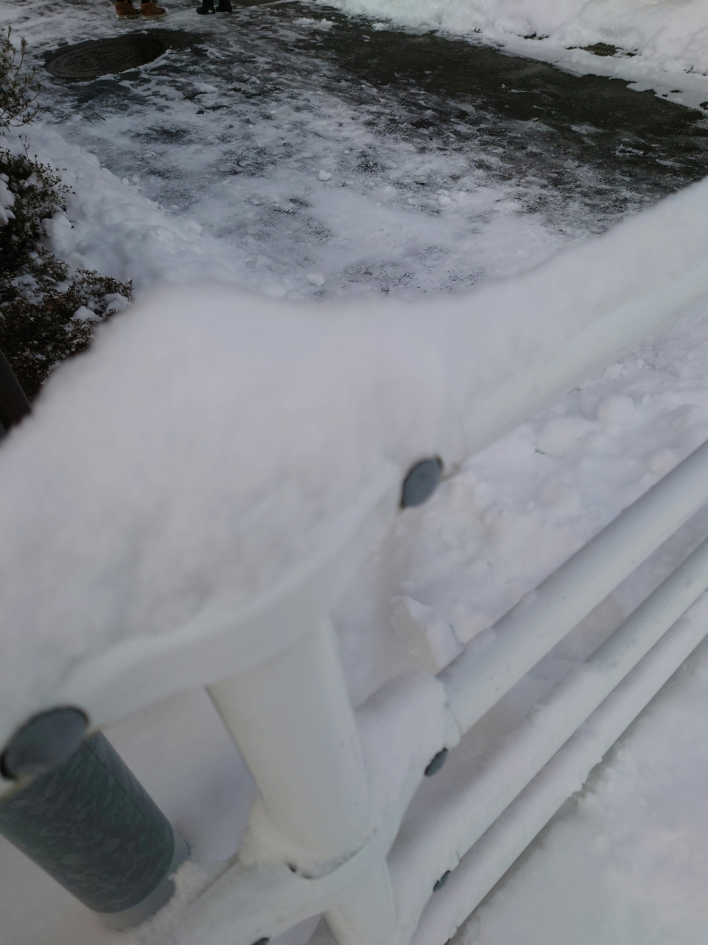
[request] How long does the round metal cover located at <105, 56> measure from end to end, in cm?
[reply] roughly 64.0 centimetres
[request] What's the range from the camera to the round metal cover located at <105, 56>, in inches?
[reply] roughly 184.8 inches
